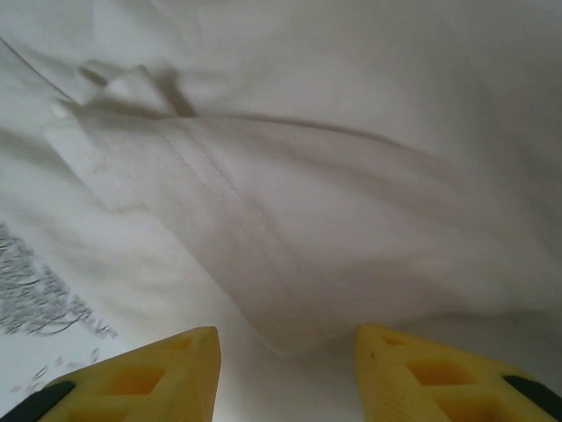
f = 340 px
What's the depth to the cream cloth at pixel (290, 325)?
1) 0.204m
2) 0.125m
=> 2
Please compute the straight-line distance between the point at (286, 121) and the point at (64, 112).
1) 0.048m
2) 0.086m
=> 2
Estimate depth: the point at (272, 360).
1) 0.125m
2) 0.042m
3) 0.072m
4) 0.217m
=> 1
